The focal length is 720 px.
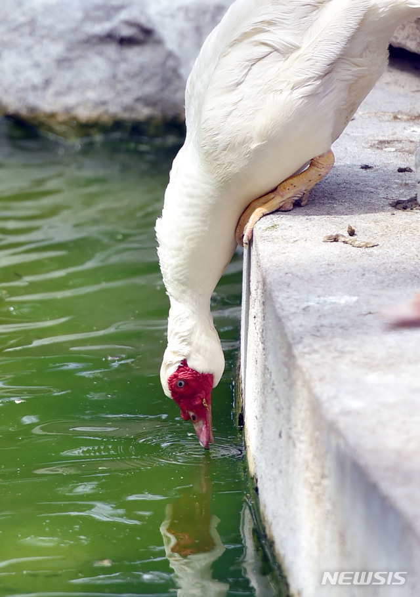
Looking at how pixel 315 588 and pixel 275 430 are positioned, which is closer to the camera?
pixel 315 588

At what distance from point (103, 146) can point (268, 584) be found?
6.60 m

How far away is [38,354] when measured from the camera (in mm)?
3973

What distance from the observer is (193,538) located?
2510mm

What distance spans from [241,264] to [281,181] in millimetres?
2204

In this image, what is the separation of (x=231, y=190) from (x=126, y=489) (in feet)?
4.09

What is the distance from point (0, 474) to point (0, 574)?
644 mm

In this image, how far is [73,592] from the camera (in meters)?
2.24

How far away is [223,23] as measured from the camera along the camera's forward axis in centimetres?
289

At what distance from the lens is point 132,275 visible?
16.1 ft

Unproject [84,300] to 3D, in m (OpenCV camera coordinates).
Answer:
(-0.80, 0.01, 4.59)

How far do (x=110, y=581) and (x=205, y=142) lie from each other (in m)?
1.63

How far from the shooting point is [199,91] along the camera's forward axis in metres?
2.90

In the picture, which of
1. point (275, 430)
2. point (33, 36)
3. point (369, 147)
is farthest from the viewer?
point (33, 36)

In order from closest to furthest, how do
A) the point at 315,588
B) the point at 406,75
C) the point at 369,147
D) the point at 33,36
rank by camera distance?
the point at 315,588, the point at 369,147, the point at 406,75, the point at 33,36

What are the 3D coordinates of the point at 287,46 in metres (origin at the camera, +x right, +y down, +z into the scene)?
(0.30, -0.98, 2.78)

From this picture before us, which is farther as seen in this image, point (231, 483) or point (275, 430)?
point (231, 483)

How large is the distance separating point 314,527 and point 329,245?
118 centimetres

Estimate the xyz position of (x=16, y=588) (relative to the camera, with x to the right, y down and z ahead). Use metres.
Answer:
(-0.61, 0.92, 2.27)

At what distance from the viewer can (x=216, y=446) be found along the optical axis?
10.2 feet

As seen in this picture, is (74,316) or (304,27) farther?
(74,316)

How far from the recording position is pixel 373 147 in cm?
412

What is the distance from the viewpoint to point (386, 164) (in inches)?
148
